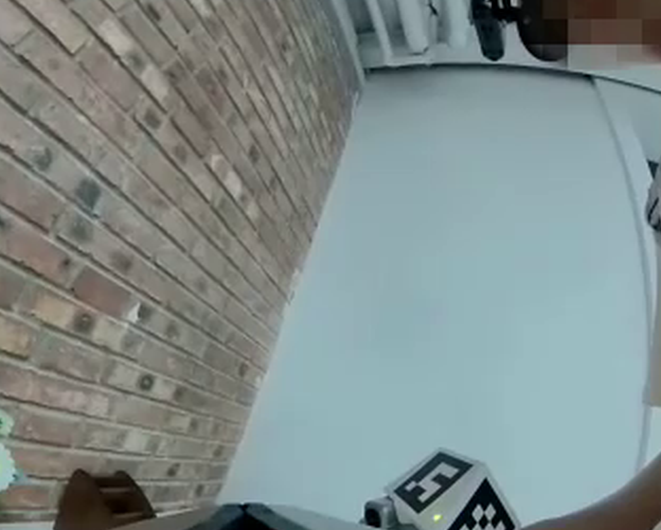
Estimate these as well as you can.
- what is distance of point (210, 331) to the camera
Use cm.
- 66.7 cm.
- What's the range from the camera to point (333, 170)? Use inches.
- 50.1 in.
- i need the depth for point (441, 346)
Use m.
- 0.893 m.
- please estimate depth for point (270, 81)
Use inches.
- 32.7 in.
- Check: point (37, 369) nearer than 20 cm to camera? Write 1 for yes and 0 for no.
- 0
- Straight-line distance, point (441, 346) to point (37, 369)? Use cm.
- 93.0 cm.
